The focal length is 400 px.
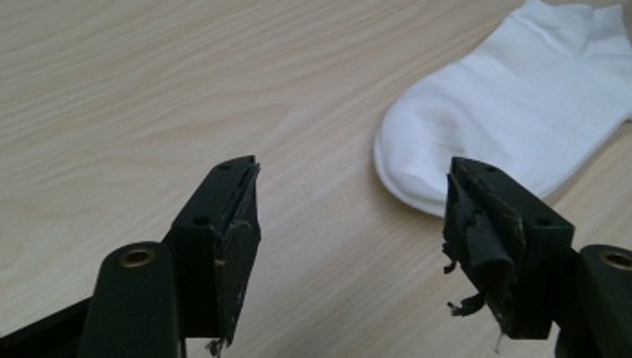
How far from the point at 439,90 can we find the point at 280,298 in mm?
127

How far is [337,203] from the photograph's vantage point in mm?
169

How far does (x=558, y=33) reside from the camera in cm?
22.9

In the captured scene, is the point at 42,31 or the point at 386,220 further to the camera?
the point at 42,31

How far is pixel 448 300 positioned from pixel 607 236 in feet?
0.263

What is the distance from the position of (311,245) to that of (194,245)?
9.2 cm

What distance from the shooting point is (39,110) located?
7.40 inches

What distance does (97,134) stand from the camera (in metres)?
0.182

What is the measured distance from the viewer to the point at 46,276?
5.73 inches

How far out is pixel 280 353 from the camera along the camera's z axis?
13.6 centimetres

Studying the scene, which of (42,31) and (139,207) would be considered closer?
(139,207)

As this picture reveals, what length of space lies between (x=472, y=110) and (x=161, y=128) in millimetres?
149

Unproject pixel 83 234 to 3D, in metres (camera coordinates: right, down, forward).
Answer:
(-0.091, 0.022, 0.155)

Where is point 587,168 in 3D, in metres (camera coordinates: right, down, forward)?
(0.130, -0.005, 0.187)

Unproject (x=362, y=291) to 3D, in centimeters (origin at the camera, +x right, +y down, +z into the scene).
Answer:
(1.7, 4.2, 14.9)

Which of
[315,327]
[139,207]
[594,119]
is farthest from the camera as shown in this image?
[594,119]

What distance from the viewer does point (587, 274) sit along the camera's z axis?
65mm

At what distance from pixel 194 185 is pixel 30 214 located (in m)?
0.064

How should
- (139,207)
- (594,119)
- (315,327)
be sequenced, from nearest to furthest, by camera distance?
(315,327) < (139,207) < (594,119)

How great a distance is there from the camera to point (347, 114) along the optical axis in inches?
7.77

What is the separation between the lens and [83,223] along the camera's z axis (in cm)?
15.7

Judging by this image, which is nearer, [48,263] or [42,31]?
[48,263]

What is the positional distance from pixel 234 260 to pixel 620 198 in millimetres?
187
